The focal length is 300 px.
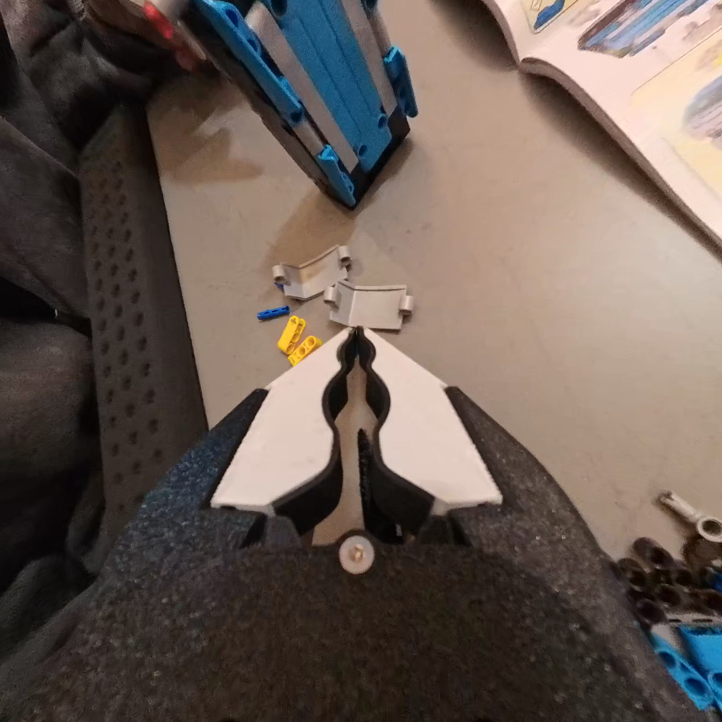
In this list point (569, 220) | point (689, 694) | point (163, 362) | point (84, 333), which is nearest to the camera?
point (689, 694)

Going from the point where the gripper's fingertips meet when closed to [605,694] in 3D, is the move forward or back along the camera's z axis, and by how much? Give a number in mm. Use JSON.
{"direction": "back", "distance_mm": 114}

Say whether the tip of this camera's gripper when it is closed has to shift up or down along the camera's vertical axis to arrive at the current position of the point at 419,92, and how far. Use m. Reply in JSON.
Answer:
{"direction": "up", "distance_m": 0.143}

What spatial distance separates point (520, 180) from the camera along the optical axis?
14.7 cm

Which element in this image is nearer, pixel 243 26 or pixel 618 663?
pixel 618 663

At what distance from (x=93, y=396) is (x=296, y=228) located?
226mm

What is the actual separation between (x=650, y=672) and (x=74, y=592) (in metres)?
0.377

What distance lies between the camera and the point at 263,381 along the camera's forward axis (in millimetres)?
197

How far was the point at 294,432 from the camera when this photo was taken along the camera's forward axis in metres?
0.080

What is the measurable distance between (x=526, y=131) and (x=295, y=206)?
0.140 m

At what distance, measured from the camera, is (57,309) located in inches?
10.48

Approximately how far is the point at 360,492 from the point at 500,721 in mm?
125

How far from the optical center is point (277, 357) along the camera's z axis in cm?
19.6

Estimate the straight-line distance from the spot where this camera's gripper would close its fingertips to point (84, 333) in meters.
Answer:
0.286

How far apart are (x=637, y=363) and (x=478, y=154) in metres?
0.124

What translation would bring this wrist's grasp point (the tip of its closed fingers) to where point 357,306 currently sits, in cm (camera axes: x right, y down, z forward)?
(-0.1, -1.6, 2.1)

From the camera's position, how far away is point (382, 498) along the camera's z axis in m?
0.075

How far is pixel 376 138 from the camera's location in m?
0.156

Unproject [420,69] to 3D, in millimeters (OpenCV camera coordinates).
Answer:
(35, -174, 180)

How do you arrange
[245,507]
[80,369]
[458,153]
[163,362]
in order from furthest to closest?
[80,369] > [163,362] > [458,153] > [245,507]

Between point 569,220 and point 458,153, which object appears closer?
point 569,220

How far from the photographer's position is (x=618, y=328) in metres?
0.122

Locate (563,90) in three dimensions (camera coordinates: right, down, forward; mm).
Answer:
(96, -129, 144)

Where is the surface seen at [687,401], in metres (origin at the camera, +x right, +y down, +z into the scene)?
(0.118, 0.015, 0.109)

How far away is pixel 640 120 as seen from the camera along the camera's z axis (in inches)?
4.68

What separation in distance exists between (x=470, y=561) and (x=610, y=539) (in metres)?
0.103
